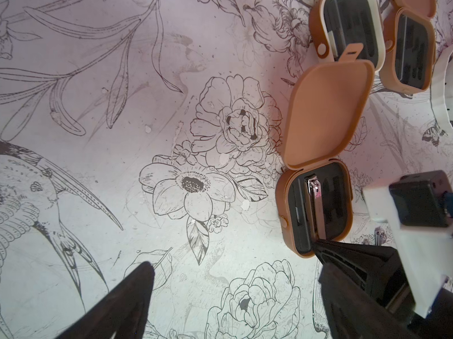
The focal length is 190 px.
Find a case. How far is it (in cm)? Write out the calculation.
Location: (331, 91)
Opposite edges: (306, 257), (335, 62)
Apparent size = sqrt((335 - 306)^2 + (257 - 62)^2) = 197 px
True size: about 21.2 cm
Distance from the camera = focal length * true size / apparent size = 190 * 21.2 / 197 = 20.4 cm
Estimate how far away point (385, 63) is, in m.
0.291
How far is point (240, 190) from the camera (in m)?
0.223
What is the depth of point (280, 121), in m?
0.238
